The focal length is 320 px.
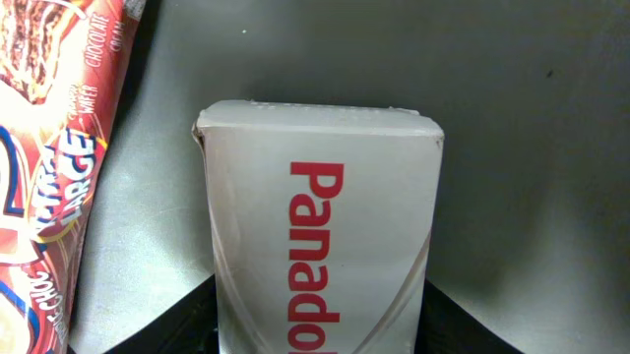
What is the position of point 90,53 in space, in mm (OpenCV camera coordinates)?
(-50, -27, 70)

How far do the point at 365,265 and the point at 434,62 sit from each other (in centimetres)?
5.1

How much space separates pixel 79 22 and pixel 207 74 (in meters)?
0.028

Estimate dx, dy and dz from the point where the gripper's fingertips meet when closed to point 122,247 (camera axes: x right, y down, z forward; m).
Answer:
(-0.058, -0.012, 0.001)

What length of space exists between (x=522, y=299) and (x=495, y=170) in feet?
0.130

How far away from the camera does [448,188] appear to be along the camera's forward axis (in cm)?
8.5

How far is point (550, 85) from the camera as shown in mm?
76

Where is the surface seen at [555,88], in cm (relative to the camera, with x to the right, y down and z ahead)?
(5.7, -2.1, 7.6)

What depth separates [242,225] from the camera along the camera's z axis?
0.223ft

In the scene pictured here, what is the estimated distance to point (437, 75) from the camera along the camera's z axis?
0.078 metres

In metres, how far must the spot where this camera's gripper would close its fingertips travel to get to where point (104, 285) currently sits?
0.066

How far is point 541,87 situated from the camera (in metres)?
0.076

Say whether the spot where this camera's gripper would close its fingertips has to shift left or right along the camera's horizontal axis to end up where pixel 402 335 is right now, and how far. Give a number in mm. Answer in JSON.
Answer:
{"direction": "right", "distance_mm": 21}

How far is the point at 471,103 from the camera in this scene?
3.11 inches

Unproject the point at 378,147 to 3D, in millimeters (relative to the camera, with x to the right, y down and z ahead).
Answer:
(12, -6, 65)

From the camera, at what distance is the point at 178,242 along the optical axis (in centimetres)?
9.4

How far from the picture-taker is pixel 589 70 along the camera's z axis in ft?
0.245

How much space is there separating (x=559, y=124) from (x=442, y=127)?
28 millimetres

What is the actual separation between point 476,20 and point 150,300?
0.397ft

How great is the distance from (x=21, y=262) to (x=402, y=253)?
3.57 inches

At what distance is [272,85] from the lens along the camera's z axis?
0.081 m
